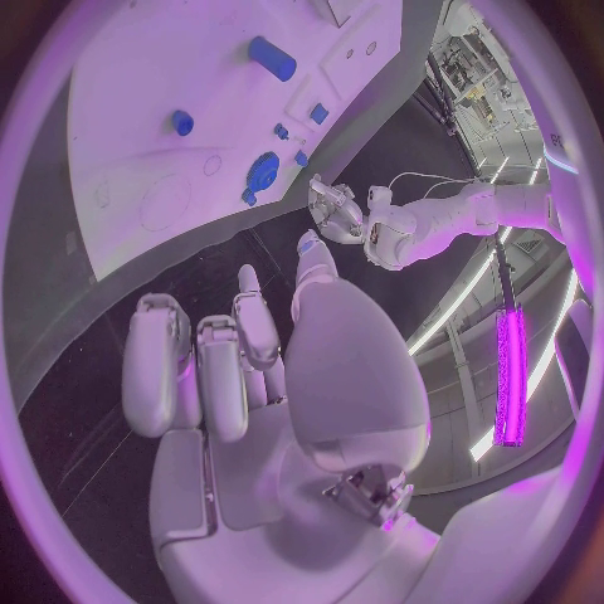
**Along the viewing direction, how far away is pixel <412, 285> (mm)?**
around 1001 mm

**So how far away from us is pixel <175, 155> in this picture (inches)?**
around 4.3 in

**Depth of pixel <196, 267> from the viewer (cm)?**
around 71.9 cm

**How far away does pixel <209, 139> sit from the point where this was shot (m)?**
around 0.119 m

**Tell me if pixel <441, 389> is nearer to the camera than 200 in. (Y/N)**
Y

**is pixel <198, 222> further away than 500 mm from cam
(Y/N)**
N

